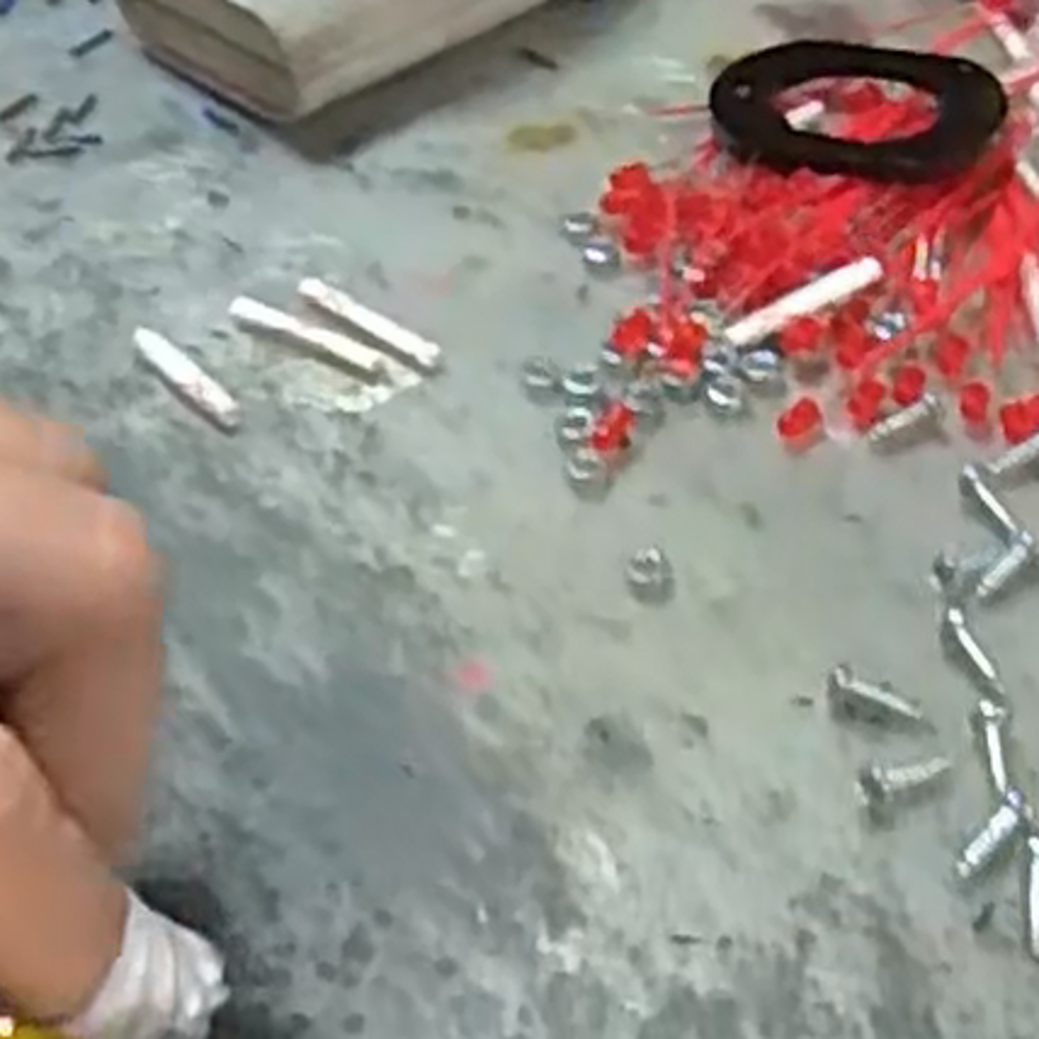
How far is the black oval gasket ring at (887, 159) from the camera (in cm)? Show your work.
Endpoints: (709, 94), (1003, 125)
Actual size ≈ 5.9 cm
Apparent size = √((1003 - 709)² + (125 - 94)²) = 296 px
Focal length ≈ 1730 px
Distance = focal length × actual size / apparent size = 1730 × 5.9 / 296 = 34.5 cm
